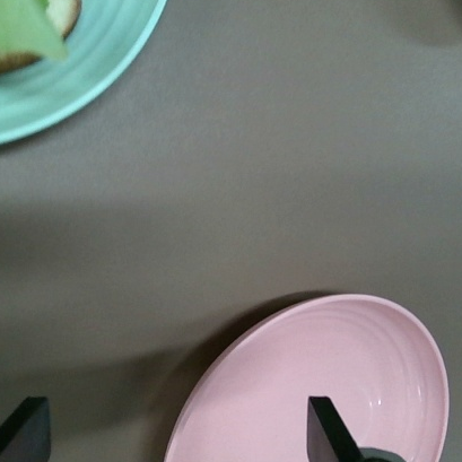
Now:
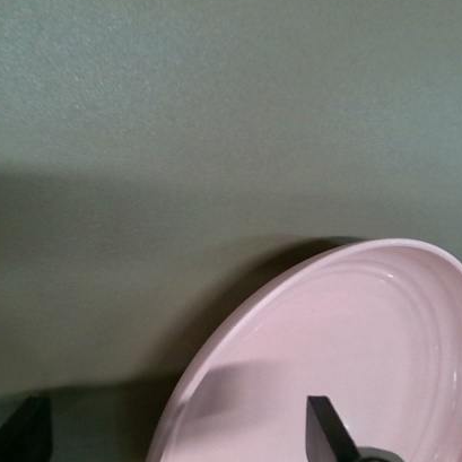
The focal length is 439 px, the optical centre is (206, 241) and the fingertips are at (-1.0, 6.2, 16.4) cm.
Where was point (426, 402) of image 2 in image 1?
[400, 412]
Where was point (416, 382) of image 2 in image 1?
[389, 397]
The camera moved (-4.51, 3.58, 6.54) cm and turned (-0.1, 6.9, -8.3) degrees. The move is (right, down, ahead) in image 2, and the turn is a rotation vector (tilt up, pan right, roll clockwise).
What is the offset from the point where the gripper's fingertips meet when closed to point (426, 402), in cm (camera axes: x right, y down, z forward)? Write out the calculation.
Match in image 1: (400, 412)
Lens distortion: small
With the camera's turn undone = (400, 412) rotated by (0.1, -6.9, 8.3) degrees = (315, 426)
Shift in x = 315 - 426 = -111 px
Pixels from centre = 315 - 206 = 109 px
Depth = (focal length * move right - pixels from centre * move ahead) / shift = (439 * (-4.51) - 109 * 6.54) / (-111) = (-1979.89 - 712.86) / (-111) = -2692.75 / (-111) = 24.3 cm
Right of the camera = (x - centre x) * depth / focal length = (426 - 206) * 24.3 / 439 = 12.2 cm
Down from the camera = (y - centre y) * depth / focal length = (402 - 241) * 24.3 / 439 = 8.9 cm
From the fingertips = (right, down, depth) - fingertips = (12.2, 8.9, 24.3) - (-1.0, 6.2, 16.4) = (13.2, 2.7, 7.9) cm
Between the fingers? no
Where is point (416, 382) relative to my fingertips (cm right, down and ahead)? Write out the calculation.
Match in image 1: (389, 397)
Lens distortion: small
With the camera's turn undone = (389, 397) rotated by (0.1, -6.9, 8.3) degrees = (307, 410)
Shift in x = 307 - 416 = -109 px
Pixels from centre = 307 - 206 = 101 px
Depth = (focal length * move right - pixels from centre * move ahead) / shift = (439 * (-4.51) - 101 * 6.54) / (-109) = (-1979.89 - 660.54) / (-109) = -2640.43 / (-109) = 24.2 cm
Right of the camera = (x - centre x) * depth / focal length = (416 - 206) * 24.2 / 439 = 11.6 cm
Down from the camera = (y - centre y) * depth / focal length = (382 - 241) * 24.2 / 439 = 7.8 cm
From the fingertips = (right, down, depth) - fingertips = (11.6, 7.8, 24.2) - (-1.0, 6.2, 16.4) = (12.6, 1.6, 7.8) cm
Between the fingers? no
